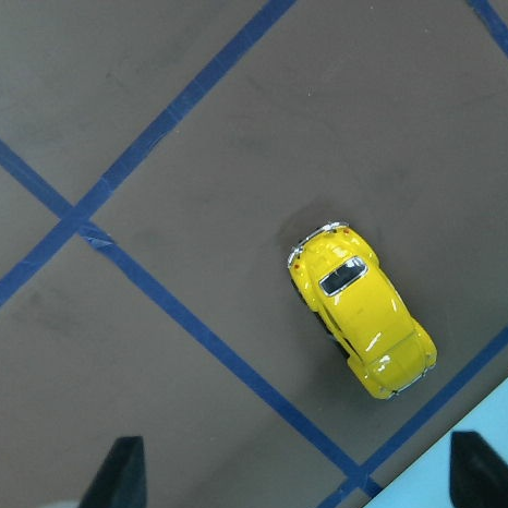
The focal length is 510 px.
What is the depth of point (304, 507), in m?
0.329
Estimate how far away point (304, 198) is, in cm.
28.8
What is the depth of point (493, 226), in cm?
30.3
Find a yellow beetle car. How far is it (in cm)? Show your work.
Pixel: (339, 280)
Opposite edges: (309, 234), (412, 382)
Apparent span = sqrt((412 - 309)**2 + (382 - 234)**2) = 180 px
True span ~ 10.1 cm
Depth = focal length * true span / apparent span = 510 * 10.1 / 180 = 28.6 cm
